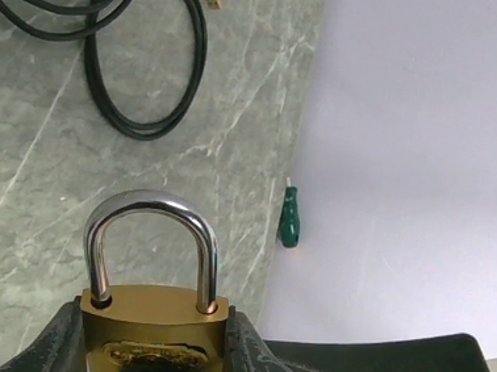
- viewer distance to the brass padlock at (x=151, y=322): 0.14 m
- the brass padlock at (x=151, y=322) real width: 0.03 m
